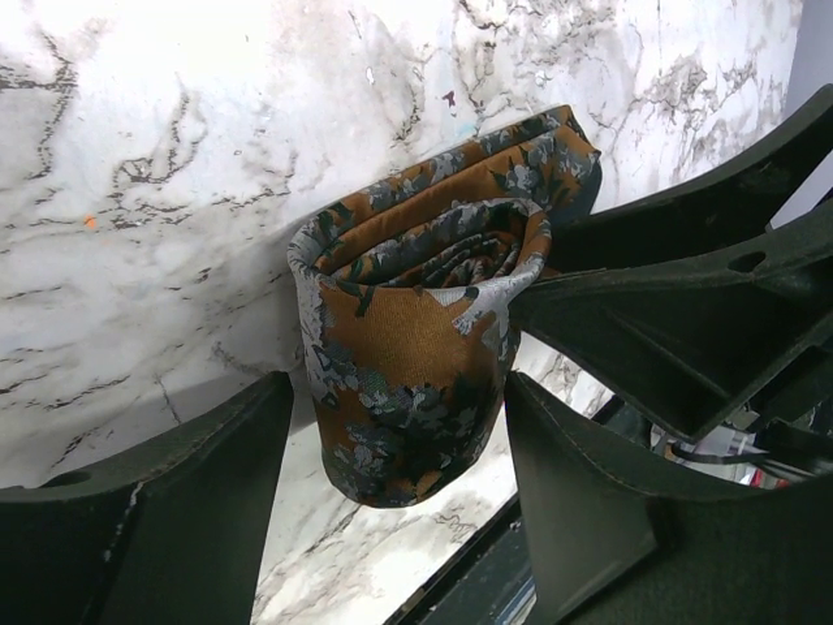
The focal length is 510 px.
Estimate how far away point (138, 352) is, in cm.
12.6
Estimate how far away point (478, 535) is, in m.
0.28
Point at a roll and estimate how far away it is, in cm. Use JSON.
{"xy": [417, 352], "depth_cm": 12.4}
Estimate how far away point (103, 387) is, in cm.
12.2
